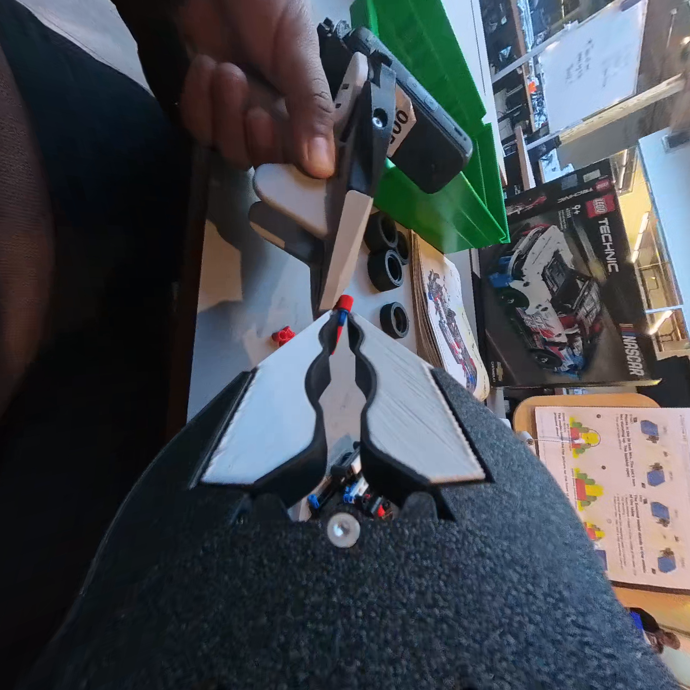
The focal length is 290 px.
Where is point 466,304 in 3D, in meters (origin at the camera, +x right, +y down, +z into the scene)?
(0.248, -0.082, 0.593)

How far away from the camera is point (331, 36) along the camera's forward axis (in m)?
0.181

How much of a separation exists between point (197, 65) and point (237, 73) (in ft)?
0.058

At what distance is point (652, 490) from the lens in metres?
0.484

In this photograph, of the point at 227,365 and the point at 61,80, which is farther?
the point at 61,80

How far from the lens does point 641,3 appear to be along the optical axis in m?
1.971

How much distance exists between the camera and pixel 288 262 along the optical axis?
23.3 cm

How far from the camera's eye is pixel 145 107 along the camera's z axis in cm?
26.9

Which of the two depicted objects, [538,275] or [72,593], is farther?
[538,275]

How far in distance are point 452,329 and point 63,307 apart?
43.5 centimetres

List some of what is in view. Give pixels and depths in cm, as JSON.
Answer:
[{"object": "red connector", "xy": [345, 302], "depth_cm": 15.5}, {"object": "instruction booklet", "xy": [448, 321], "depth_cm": 44.1}, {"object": "green bin", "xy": [444, 70], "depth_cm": 38.5}]

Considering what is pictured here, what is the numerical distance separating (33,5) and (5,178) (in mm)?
1050

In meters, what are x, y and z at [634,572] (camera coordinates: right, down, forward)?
(0.475, 0.373, 0.474)

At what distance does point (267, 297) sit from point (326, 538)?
0.183 m

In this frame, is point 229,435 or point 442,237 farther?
point 442,237

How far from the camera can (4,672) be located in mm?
149

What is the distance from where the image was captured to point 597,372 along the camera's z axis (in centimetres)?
53.2

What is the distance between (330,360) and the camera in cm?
25.5
